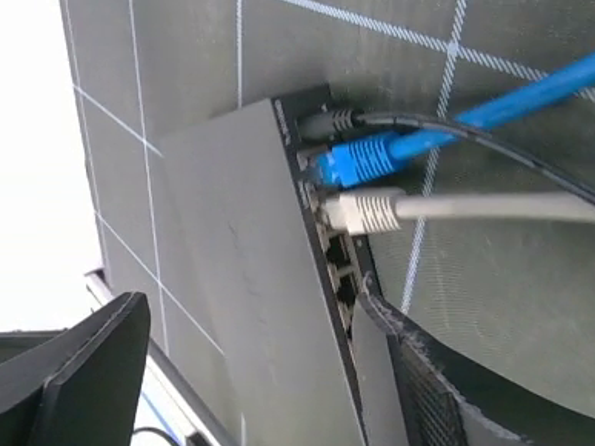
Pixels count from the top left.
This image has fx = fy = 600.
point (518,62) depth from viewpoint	5.9 inches
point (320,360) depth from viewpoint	8.8 inches
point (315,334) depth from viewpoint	8.6 inches
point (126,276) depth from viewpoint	18.6 inches
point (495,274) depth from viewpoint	7.0 inches
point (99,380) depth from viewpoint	4.2 inches
